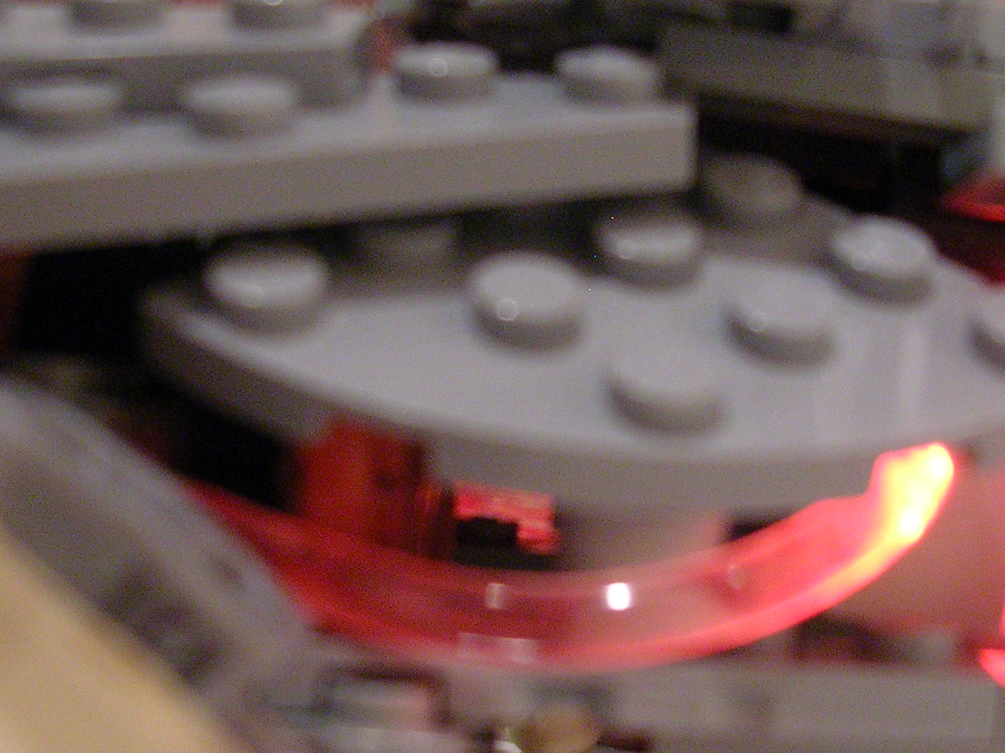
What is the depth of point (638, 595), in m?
0.070
